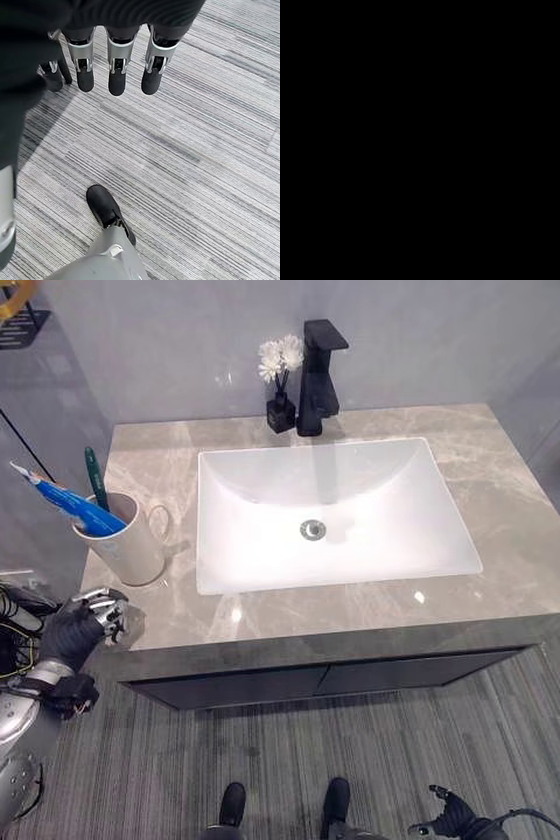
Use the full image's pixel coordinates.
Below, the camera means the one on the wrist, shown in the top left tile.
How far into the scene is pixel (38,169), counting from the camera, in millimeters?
605 mm
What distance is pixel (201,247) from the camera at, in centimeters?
58.8 cm
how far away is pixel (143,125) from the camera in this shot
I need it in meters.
0.661 m
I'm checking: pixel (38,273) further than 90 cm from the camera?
No
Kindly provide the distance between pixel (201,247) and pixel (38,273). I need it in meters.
0.429 m
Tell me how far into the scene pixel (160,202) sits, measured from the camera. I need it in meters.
0.608 m
